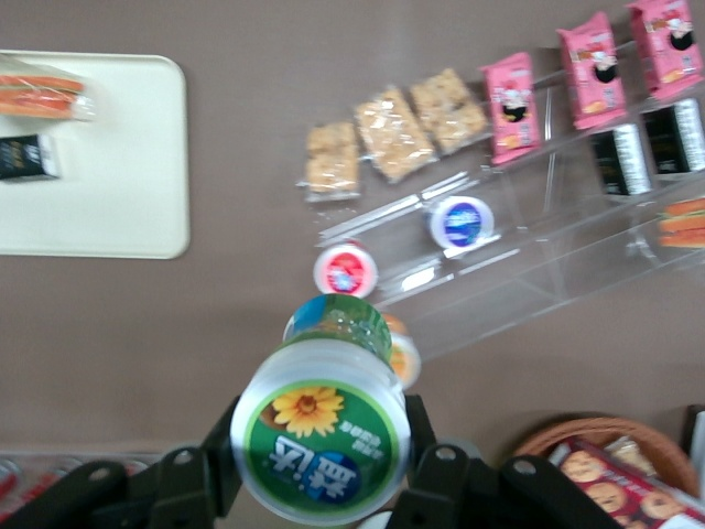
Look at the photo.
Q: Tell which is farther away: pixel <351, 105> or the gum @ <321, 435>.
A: Pixel <351, 105>.
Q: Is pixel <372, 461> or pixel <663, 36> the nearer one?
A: Pixel <372, 461>.
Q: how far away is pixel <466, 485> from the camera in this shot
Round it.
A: Roughly 9 centimeters.
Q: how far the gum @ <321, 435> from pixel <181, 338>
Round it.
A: Roughly 55 centimeters.
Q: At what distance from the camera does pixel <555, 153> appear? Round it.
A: Roughly 57 centimeters.
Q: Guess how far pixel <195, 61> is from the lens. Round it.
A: Roughly 56 centimeters.
